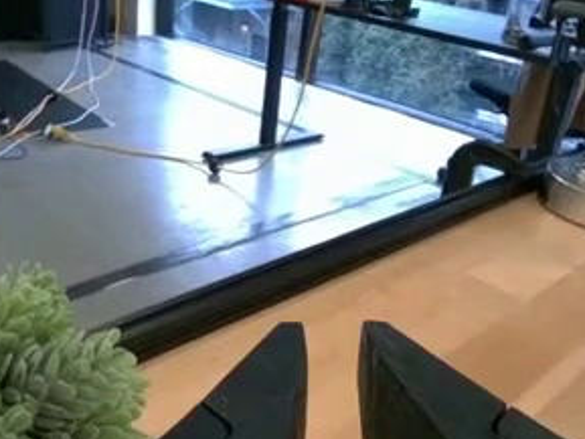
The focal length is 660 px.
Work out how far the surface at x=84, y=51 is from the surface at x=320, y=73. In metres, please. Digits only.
1.77
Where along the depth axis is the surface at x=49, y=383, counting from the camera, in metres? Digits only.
0.16
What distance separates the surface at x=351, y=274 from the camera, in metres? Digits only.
0.47
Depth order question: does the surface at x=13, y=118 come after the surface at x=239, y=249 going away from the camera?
Yes.
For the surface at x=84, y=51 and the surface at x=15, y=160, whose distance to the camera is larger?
surface at x=84, y=51
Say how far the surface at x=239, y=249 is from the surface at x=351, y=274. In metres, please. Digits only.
1.92
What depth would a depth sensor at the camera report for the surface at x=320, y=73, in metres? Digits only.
4.50
